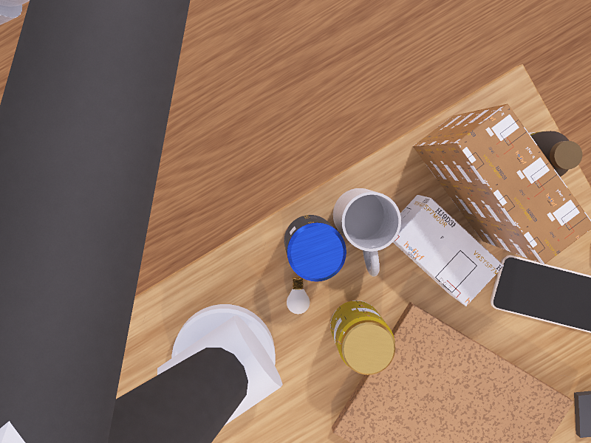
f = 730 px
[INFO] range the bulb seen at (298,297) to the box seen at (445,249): 19.0 centimeters
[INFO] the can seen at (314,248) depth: 80.5 centimeters
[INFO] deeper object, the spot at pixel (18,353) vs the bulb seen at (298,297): The bulb seen at (298,297)
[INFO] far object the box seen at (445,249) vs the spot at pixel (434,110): The spot at pixel (434,110)
